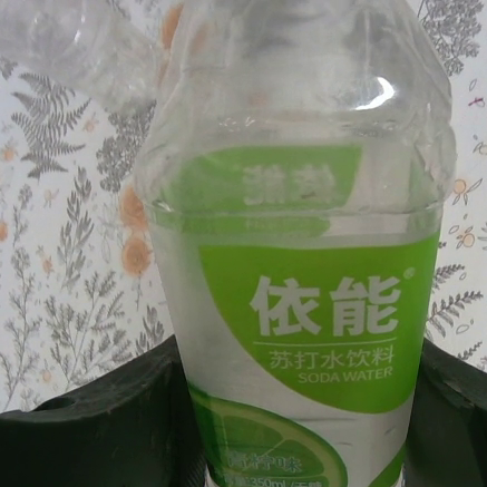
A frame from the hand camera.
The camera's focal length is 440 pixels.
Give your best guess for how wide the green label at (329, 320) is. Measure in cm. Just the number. 3.7
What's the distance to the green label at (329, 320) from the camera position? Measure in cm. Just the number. 7.8
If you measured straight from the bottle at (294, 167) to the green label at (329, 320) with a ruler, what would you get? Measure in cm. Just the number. 2.7
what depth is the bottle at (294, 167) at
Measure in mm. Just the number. 68
